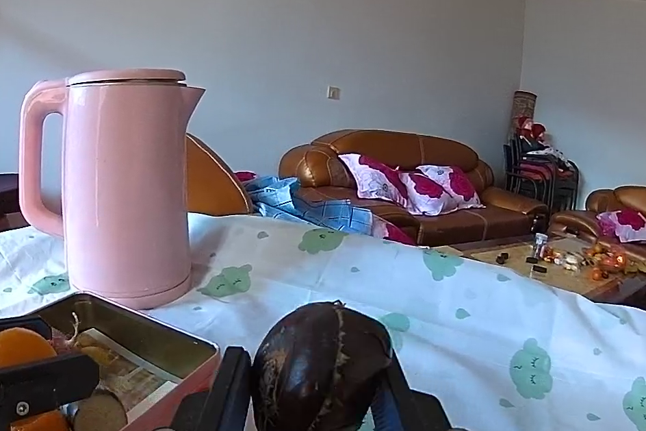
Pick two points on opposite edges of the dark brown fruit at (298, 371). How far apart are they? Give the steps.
Physical span ≈ 3.3 cm
Endpoints: (256, 351), (369, 406)
Apparent span = √((369 − 256)² + (406 − 351)²) = 126 px
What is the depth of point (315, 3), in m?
2.623
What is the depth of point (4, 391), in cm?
9.9
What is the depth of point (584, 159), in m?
3.556
